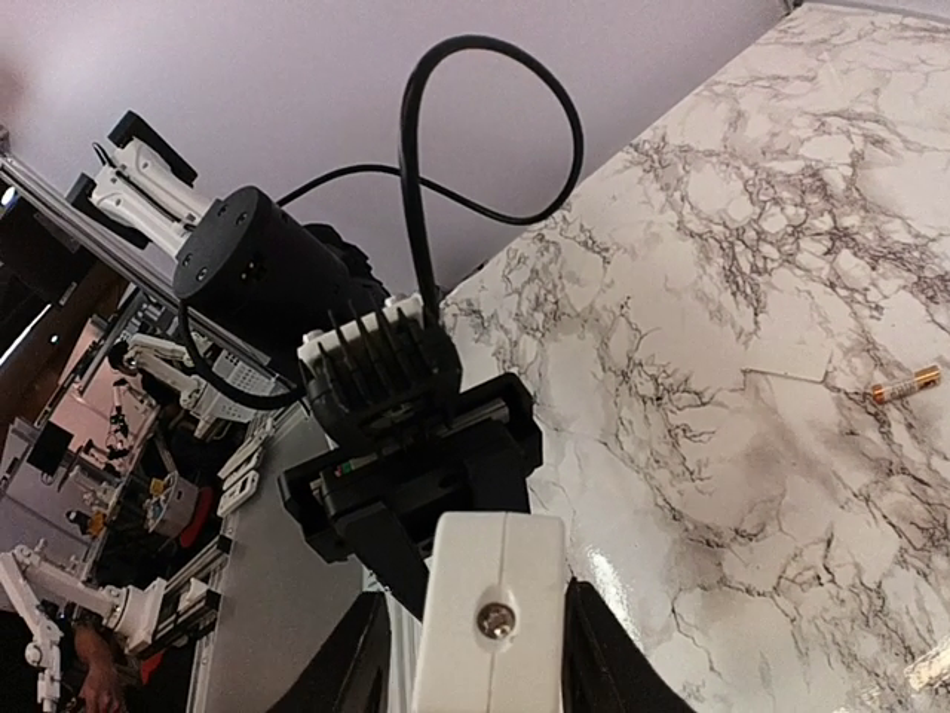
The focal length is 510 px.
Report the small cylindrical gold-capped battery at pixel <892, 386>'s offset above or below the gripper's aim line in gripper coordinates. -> down 25 millimeters
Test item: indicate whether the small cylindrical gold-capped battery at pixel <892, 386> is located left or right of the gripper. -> right
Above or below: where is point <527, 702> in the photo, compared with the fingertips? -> below
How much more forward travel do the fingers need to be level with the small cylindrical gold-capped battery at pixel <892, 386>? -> 122 millimeters
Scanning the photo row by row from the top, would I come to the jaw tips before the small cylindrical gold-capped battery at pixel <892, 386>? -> no
